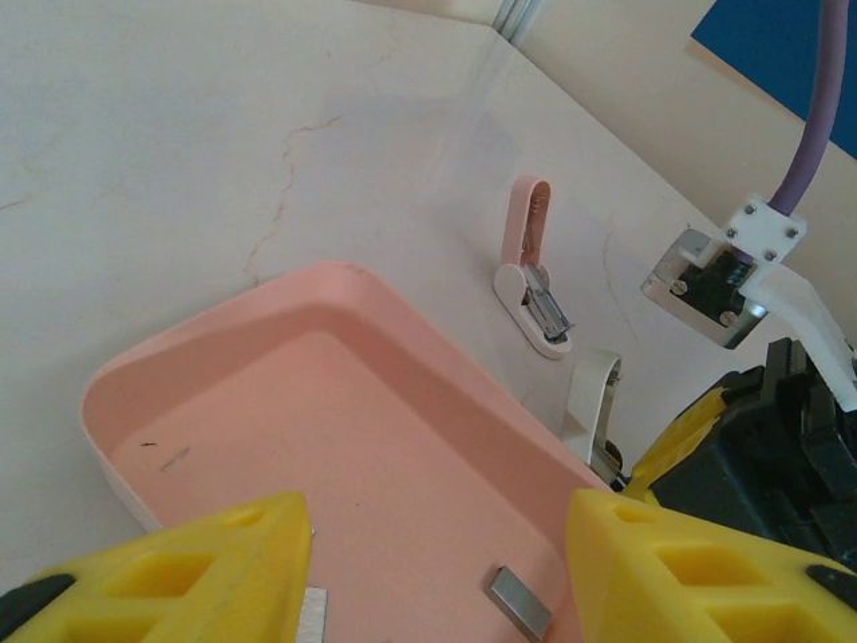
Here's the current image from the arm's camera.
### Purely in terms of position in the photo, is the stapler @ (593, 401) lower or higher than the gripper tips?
Higher.

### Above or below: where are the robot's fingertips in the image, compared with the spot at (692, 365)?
Below.

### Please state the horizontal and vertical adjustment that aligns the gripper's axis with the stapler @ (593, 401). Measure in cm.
7.0 cm to the right, 6.0 cm down.

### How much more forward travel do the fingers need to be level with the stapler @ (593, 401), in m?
0.125 m.

